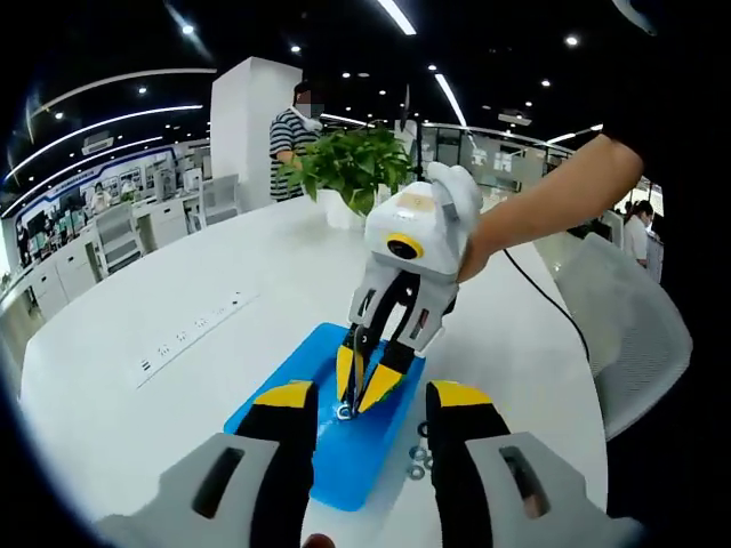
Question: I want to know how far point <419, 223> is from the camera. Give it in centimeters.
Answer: 15

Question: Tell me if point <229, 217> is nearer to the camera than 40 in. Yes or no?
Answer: No

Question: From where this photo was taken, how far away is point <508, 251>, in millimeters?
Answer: 625

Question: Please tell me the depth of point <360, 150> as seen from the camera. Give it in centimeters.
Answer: 58

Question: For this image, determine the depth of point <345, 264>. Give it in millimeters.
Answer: 525

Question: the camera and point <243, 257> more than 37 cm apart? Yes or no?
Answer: Yes

